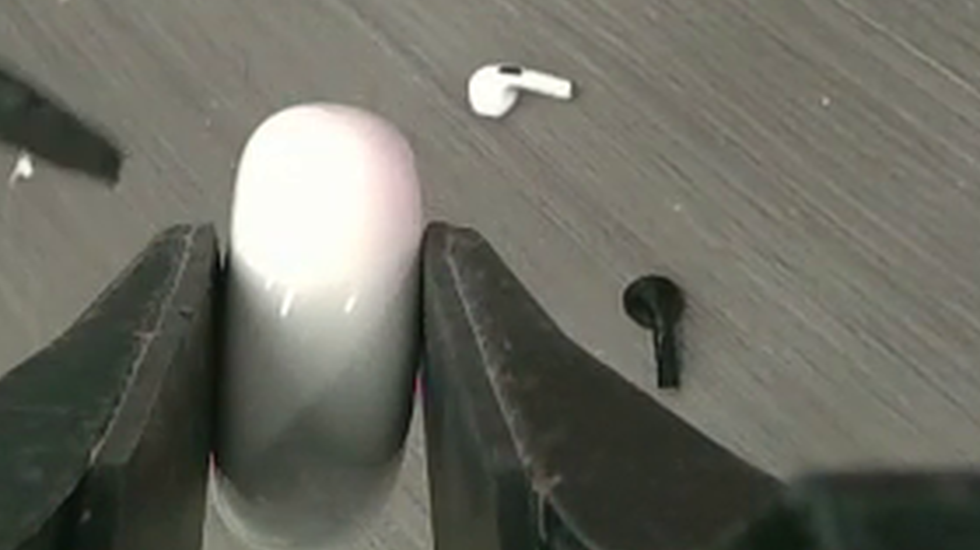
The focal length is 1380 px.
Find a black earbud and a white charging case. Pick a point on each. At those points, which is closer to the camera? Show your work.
Black earbud: pixel (656, 324), depth ≈ 38.8 cm
White charging case: pixel (323, 211), depth ≈ 13.5 cm
Depths: 13.5 < 38.8
Closer to the camera: white charging case
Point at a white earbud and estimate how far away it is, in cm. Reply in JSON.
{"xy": [516, 89], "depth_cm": 44.2}
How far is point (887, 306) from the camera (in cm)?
37.4
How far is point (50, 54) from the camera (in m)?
0.526
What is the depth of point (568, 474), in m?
0.079
